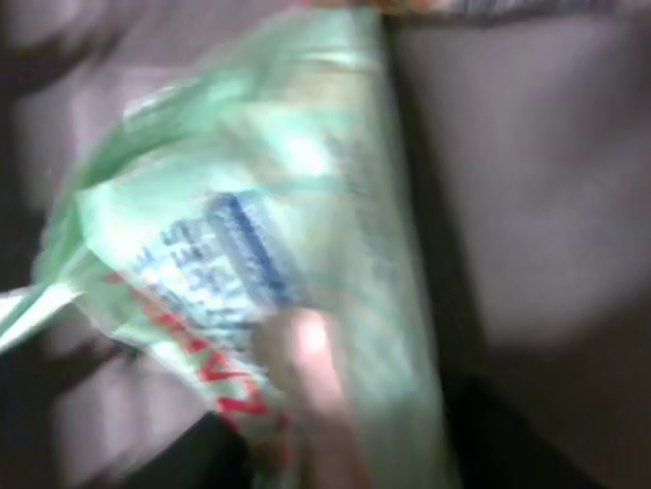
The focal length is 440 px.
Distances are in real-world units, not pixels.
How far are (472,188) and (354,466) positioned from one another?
0.06 m

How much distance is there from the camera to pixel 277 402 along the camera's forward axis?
0.238 ft

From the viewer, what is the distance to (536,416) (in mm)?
93

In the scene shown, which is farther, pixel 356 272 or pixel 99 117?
pixel 99 117

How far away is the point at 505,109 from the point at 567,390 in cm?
6.1

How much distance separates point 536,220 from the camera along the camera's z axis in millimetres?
86

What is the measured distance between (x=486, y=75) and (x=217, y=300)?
65 mm

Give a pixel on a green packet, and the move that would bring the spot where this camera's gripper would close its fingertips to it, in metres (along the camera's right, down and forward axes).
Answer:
[247,232], offset (-0.019, -0.036, -0.024)

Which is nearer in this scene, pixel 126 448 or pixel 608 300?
pixel 608 300

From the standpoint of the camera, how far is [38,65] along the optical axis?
0.337 ft

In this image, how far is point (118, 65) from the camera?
101 mm

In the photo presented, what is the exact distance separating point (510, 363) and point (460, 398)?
0.63 inches

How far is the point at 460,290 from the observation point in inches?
3.62

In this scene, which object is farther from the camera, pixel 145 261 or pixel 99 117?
pixel 99 117

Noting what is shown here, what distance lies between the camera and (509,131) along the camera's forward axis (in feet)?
0.28

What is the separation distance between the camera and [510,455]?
0.06 metres

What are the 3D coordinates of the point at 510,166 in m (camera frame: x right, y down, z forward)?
(0.037, -0.016, 0.086)

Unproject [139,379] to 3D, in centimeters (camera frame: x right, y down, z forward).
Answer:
(-4.6, 3.3, 11.2)
